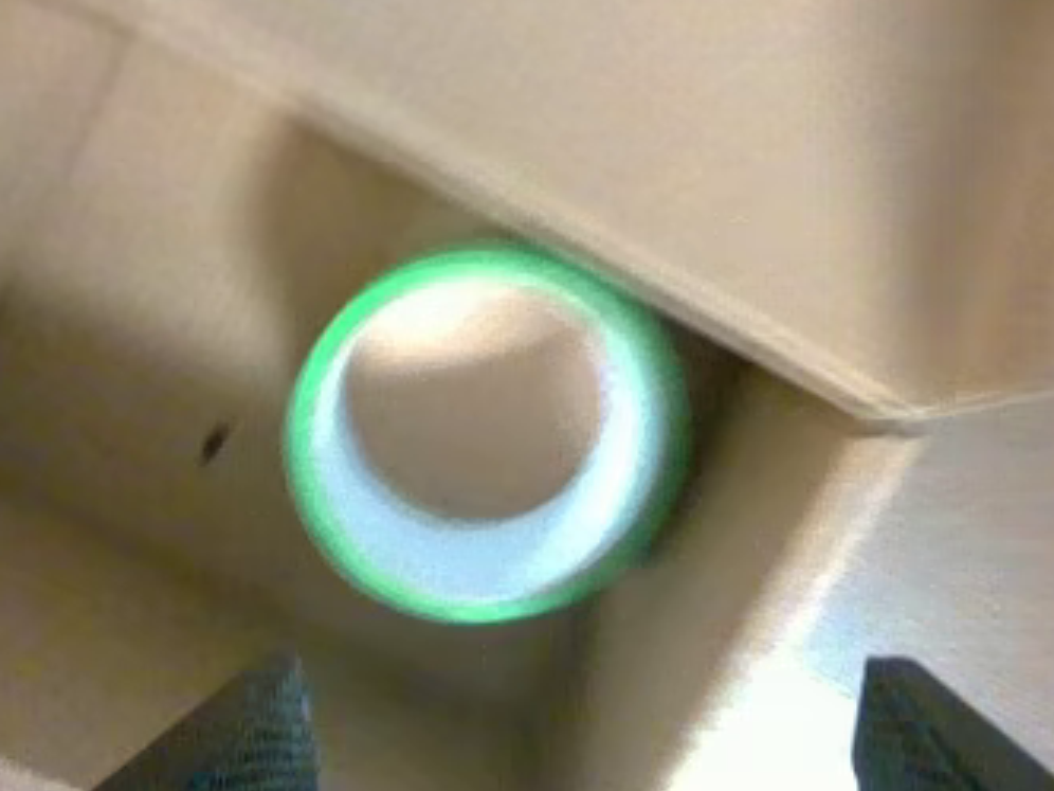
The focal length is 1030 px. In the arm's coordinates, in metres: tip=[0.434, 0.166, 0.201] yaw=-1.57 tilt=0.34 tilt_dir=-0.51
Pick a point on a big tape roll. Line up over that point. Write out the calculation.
Big tape roll: at (484, 436)
Spot straight below the gripper: (473, 347)
Offset right in the picture ≈ 0.003 m
Offset up in the picture ≈ -0.026 m
Picture right, in the arm's axes = (cos(yaw), sin(yaw)) = (cos(-1.57), sin(-1.57)) = (0.001, -1.000)
Picture up, in the arm's axes = (-sin(yaw), cos(yaw)) = (1.000, 0.001)
Move = offset right × picture right + offset up × picture up = 0.003 × (0.001, -1.000) + (-0.026) × (1.000, 0.001) = (-0.026, -0.003) m
Goal = tip + move = (0.434, 0.166) + (-0.026, -0.003) = (0.408, 0.163) m
Length of the move = √((-0.026)² + (-0.003)²) = 0.026 m
Lined up to begin with (within 0.02 m)? 0.026 ≥ 0.02, so no
